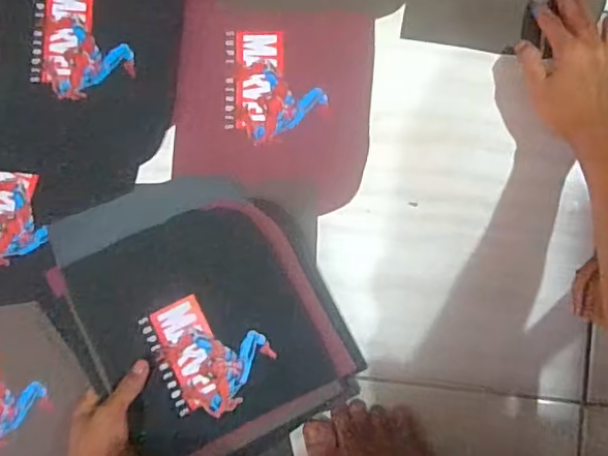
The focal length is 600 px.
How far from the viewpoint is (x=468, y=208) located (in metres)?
0.615

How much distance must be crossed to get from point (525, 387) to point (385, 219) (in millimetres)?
221

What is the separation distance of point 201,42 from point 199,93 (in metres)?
0.054

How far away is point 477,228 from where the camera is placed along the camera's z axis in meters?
0.615

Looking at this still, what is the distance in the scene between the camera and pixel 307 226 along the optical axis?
619 mm

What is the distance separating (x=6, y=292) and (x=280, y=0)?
0.420m

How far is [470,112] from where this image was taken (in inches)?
23.93

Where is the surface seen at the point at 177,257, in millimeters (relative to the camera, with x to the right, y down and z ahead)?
(-130, 29, 624)

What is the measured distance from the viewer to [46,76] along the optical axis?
2.048 feet

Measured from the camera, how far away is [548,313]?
24.35 inches

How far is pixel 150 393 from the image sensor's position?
0.612 m

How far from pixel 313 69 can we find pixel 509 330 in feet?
1.103

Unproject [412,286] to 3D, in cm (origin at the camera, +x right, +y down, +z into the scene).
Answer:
(11.2, 5.9, 62.3)

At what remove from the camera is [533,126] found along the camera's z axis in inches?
24.11

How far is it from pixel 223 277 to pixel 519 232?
1.007 feet

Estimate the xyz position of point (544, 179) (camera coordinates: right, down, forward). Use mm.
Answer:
(248, -51, 609)

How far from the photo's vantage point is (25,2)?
620 mm

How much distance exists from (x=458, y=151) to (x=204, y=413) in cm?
36.9
